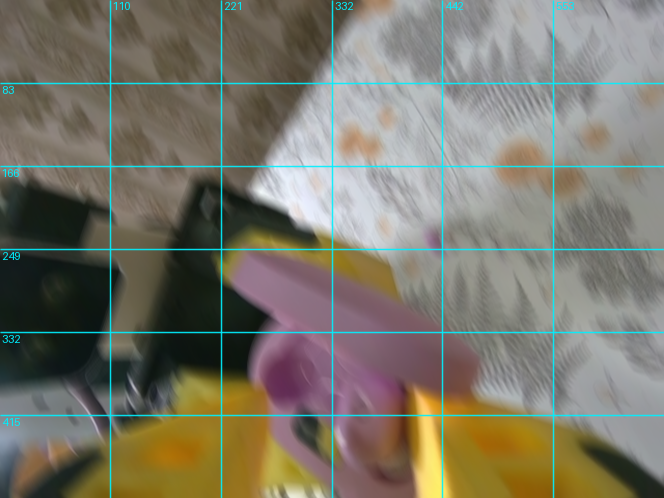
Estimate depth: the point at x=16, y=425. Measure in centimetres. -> 31.9
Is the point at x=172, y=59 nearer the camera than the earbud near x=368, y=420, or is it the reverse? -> earbud near x=368, y=420
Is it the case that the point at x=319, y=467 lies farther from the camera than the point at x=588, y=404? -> Nope
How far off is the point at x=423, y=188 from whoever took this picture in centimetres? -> 40.4
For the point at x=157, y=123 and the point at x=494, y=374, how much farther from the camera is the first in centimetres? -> 28.0
